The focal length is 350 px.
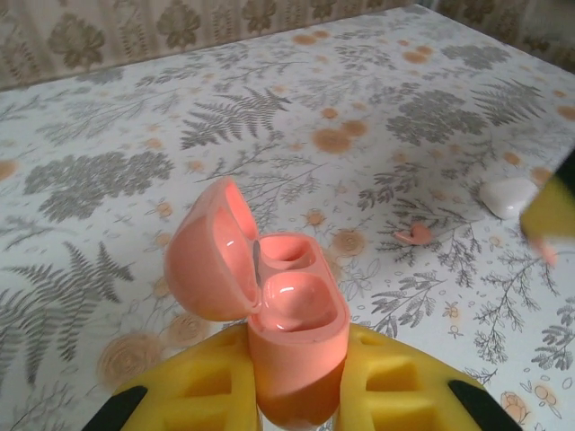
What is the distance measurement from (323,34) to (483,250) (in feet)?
1.498

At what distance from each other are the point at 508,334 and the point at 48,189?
1.332 ft

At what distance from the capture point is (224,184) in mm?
94

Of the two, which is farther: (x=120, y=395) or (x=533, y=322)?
(x=533, y=322)

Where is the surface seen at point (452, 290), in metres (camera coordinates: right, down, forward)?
(0.132, 0.061, 0.283)

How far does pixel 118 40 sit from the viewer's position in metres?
0.483

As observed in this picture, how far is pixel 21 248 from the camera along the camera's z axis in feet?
0.900

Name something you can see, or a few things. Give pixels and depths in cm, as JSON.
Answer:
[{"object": "table", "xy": [117, 260], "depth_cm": 27.5}, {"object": "open case", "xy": [292, 310], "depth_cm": 7.7}]

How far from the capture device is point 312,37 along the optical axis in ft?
1.909

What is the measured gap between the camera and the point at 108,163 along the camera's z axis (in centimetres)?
34.5

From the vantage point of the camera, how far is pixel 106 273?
0.267m

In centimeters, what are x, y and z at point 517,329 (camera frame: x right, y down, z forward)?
(17.4, 8.7, 26.5)

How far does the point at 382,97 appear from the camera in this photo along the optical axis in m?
0.473

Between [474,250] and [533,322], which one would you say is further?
[474,250]

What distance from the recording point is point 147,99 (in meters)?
0.424

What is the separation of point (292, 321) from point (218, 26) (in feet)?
1.939

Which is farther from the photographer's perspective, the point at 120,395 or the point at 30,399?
the point at 30,399

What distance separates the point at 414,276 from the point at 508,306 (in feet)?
0.251
